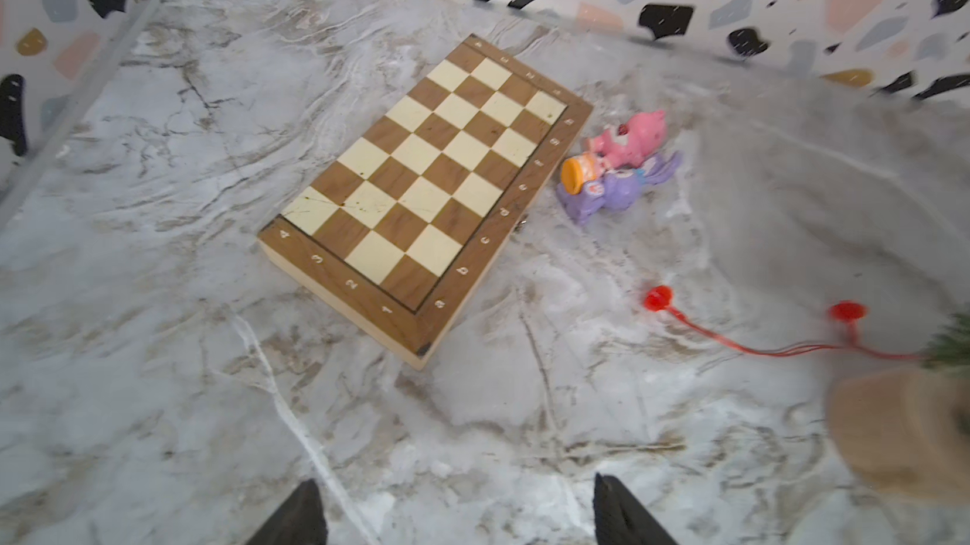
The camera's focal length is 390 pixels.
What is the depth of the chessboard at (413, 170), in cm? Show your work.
Actual span ≈ 12.2 cm
Edges: (363, 133), (506, 239)
Apparent span = √((506 - 363)² + (239 - 133)²) = 178 px
Distance from the camera = focal length · actual span / apparent span = 390 · 12.2 / 178 = 26.7 cm
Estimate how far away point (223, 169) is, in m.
0.28
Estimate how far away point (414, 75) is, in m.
0.35
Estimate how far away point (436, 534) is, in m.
0.21
